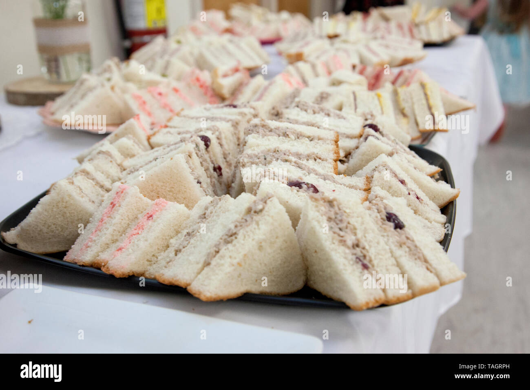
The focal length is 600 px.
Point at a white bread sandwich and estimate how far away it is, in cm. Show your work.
Pixel: (236, 251)
Edges: (158, 260), (297, 243)
Apparent size = √((297 - 158)² + (260 - 243)²) = 140 px
Real size ≈ 11.6 cm
Depth = focal length × real size / apparent size = 600 × 11.6 / 140 = 49.7 cm
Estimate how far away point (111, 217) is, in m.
0.559
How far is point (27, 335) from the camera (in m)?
0.459
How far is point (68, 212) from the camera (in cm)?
57.8
